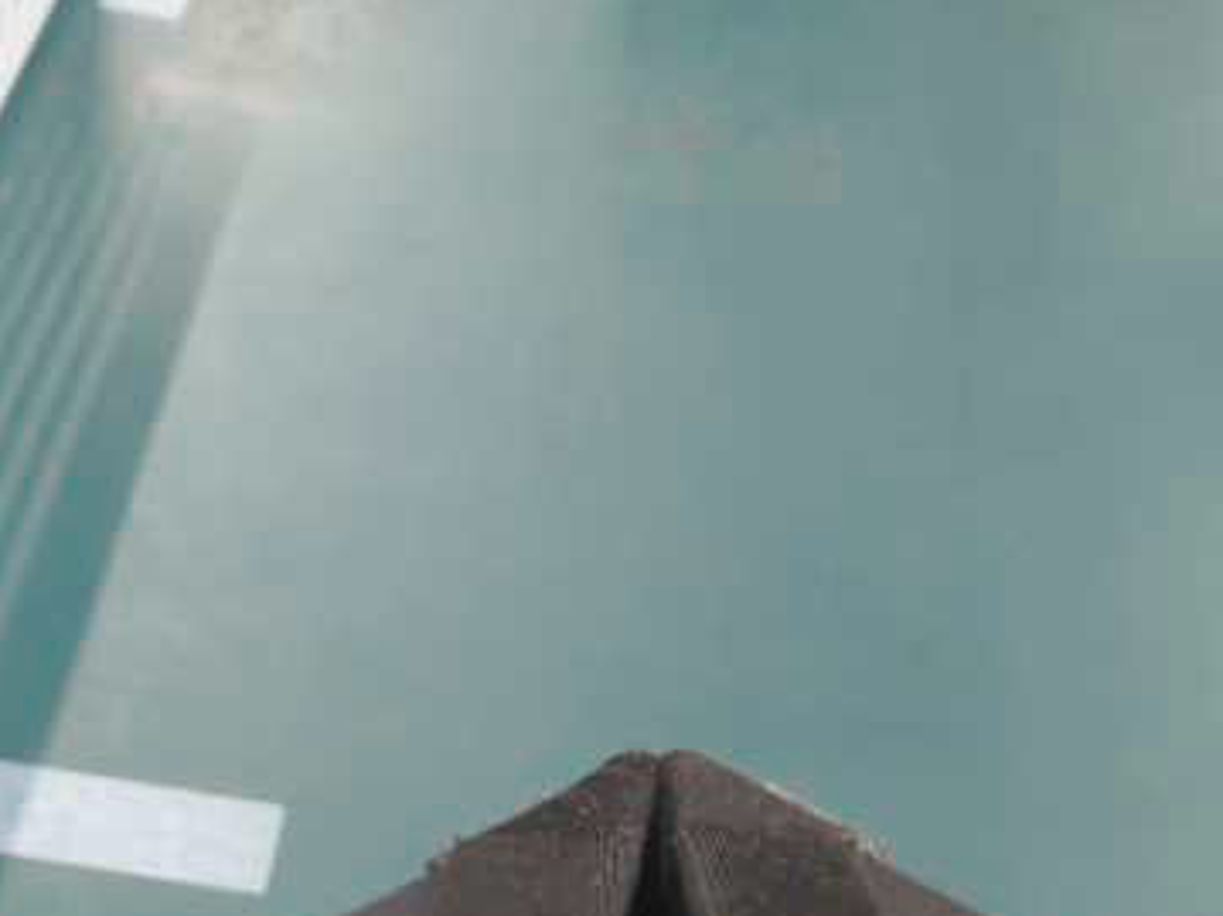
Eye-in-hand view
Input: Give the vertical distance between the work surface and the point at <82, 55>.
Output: 0.0 centimeters
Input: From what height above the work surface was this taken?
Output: 25.4 centimeters
